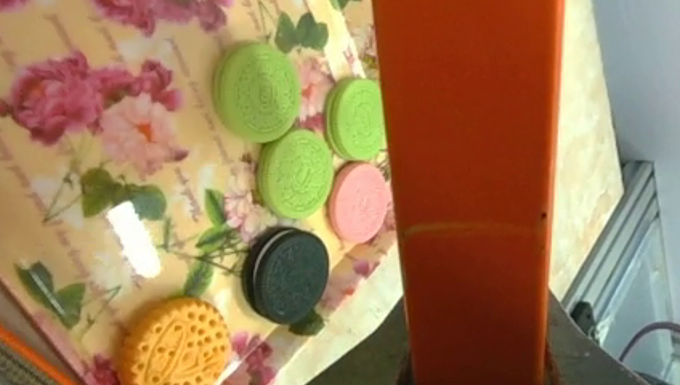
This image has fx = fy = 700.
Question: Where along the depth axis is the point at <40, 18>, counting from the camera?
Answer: 26.4 centimeters.

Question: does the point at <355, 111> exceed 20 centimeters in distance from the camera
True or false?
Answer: True.

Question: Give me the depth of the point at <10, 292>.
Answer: 26.8 centimeters.

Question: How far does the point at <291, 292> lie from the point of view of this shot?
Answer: 35.0 centimeters.

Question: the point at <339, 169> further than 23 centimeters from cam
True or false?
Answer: True.

